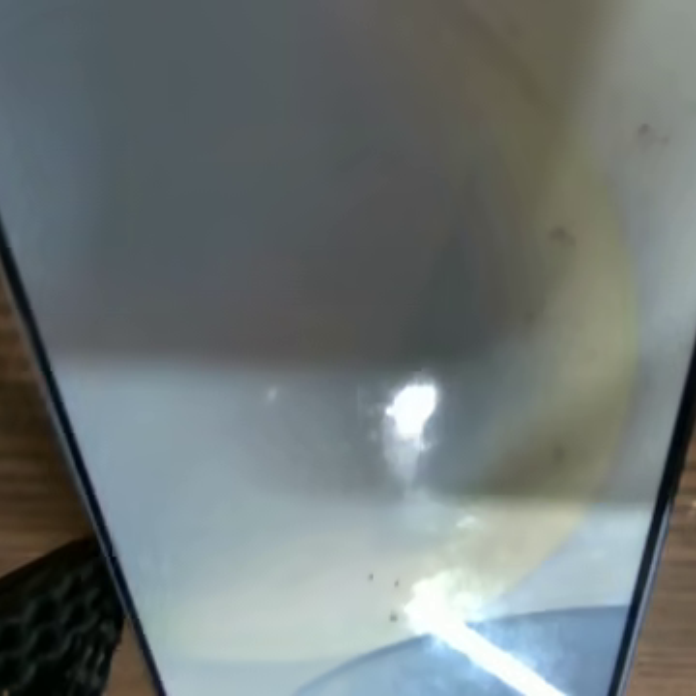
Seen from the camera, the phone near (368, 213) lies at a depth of 2.5 inches.
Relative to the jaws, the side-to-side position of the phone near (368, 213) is 0.2 inches to the left.
